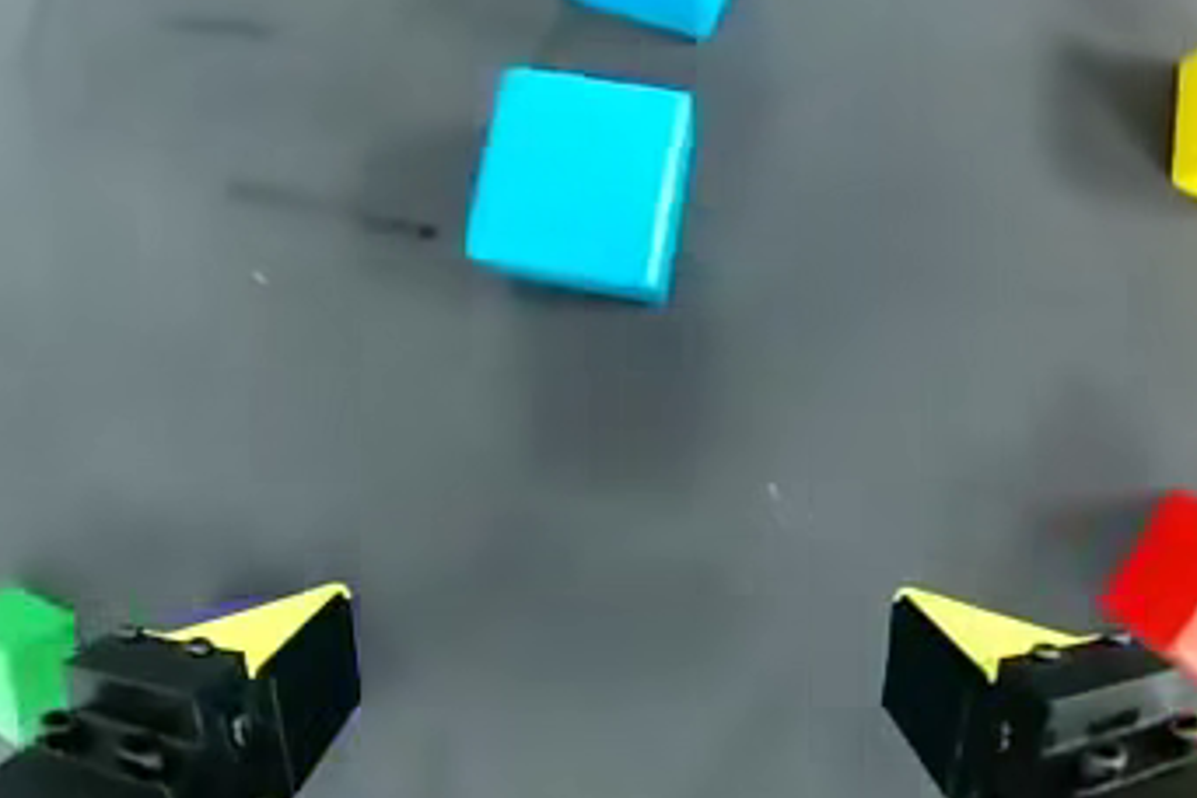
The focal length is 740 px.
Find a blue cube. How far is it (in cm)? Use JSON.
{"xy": [579, 183], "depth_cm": 10.6}
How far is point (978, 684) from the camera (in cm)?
7.6
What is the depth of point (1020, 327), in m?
0.127
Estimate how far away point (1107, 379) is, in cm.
12.5
